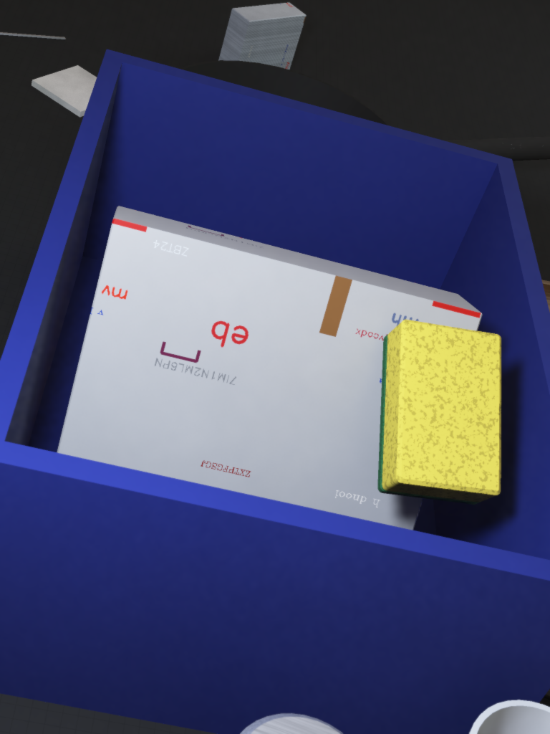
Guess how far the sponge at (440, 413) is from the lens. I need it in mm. approx. 602 mm
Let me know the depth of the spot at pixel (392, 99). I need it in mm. approx. 1254 mm
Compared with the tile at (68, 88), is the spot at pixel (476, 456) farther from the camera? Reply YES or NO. NO
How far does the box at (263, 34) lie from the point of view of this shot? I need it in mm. approx. 1167 mm
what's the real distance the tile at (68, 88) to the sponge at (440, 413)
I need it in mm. approx. 614 mm
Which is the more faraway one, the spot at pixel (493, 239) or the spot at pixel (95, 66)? the spot at pixel (95, 66)
